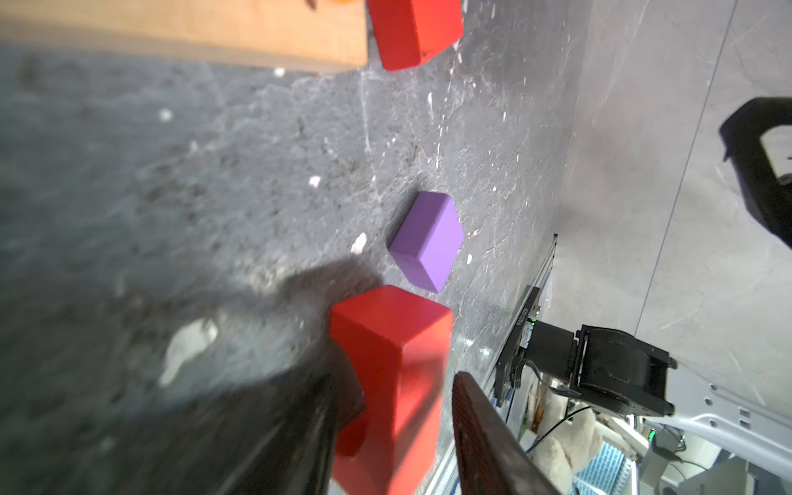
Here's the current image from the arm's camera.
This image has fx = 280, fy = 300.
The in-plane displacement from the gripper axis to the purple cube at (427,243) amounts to 0.01 meters right and 0.04 meters up.
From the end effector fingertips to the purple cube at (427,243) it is 0.05 meters.
